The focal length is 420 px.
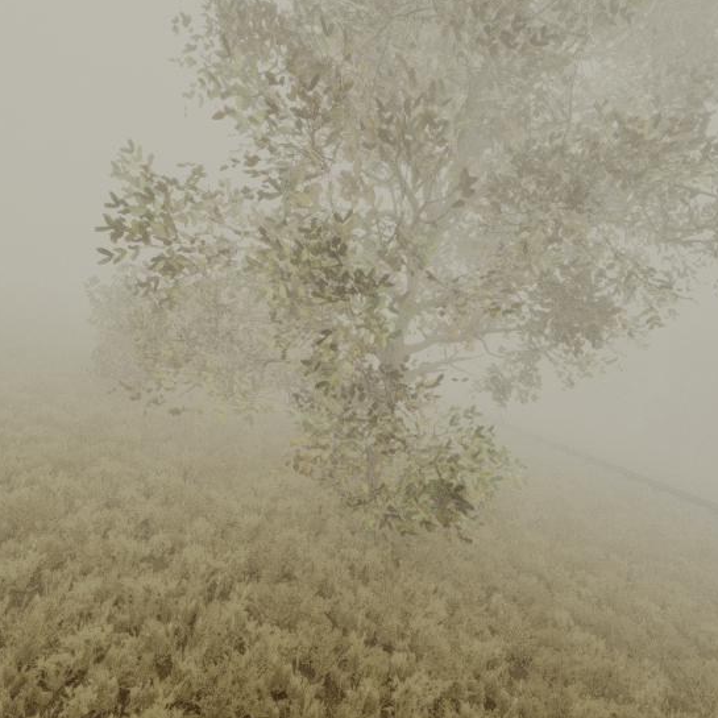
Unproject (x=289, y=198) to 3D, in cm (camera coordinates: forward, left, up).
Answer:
(522, 86, 196)

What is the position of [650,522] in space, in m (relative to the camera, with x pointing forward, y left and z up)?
(15.90, -10.98, -6.19)

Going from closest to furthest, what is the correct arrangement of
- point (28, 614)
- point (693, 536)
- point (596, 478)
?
point (28, 614), point (693, 536), point (596, 478)

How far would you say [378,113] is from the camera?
539 centimetres

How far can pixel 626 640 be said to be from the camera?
280 inches

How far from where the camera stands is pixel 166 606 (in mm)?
5307

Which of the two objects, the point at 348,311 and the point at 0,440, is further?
the point at 0,440

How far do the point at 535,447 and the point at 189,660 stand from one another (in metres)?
25.9

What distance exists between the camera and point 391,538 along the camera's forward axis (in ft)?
28.5

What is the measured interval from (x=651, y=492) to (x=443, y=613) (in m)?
20.5

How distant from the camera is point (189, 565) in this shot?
6.41m

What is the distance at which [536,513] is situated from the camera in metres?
12.9

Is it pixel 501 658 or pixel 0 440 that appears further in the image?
pixel 0 440

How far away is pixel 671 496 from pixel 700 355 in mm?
32647

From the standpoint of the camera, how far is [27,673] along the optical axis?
155 inches

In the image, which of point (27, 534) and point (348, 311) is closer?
point (348, 311)

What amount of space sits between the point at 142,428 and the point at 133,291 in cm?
436

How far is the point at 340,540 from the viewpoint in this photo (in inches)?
328

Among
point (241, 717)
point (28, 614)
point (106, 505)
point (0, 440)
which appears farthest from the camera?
point (0, 440)

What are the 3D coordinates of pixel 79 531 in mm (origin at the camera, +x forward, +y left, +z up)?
(6550, 4444, -2751)

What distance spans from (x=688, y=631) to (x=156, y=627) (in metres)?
9.64

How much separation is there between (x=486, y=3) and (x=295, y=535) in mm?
8342

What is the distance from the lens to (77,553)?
5757mm
